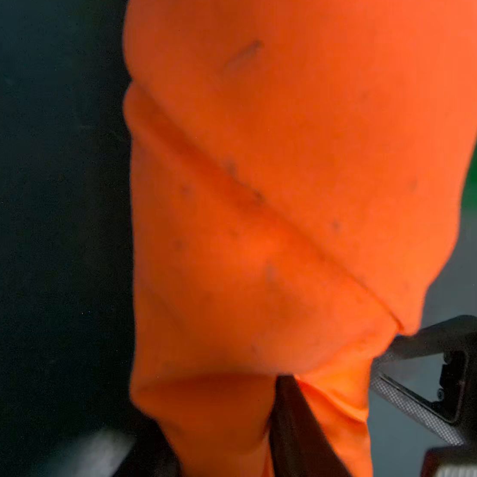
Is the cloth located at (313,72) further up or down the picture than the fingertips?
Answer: up
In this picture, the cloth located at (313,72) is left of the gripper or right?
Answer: right
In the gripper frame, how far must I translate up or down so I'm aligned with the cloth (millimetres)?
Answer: up: 85 mm
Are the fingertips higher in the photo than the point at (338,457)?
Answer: yes
